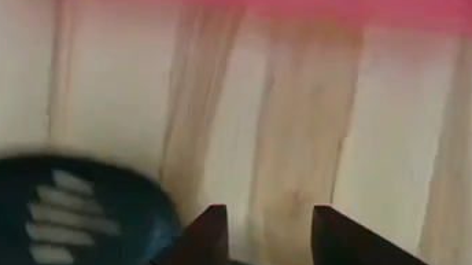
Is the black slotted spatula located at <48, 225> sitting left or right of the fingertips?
left

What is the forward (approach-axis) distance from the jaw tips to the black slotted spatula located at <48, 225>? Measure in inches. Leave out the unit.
3.3

